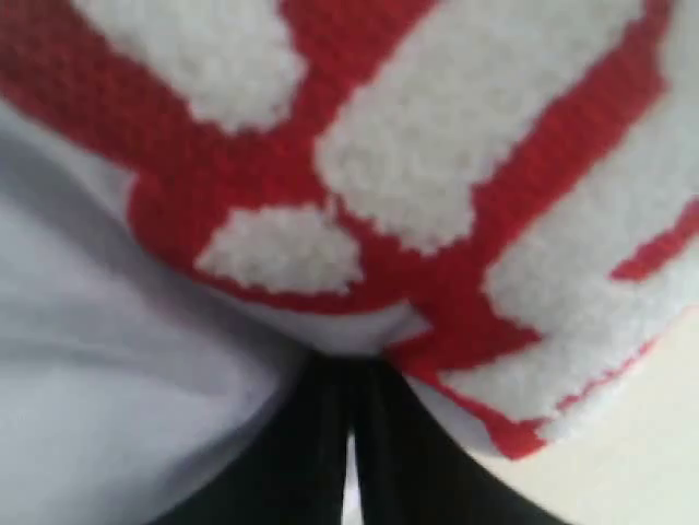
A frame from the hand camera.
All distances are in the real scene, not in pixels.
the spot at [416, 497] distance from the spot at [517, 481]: 9.7 centimetres
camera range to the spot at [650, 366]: 14.2 centimetres
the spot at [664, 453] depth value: 14.6 centimetres
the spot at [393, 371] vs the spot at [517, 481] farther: The spot at [517, 481]
